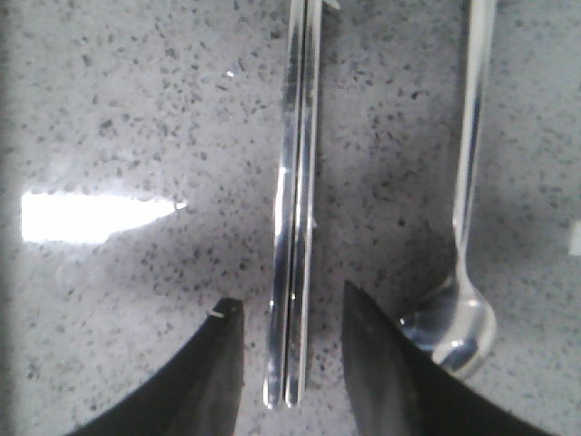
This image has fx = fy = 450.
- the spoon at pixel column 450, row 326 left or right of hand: right
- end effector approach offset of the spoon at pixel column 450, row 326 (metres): 0.037
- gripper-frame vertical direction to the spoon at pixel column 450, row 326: down
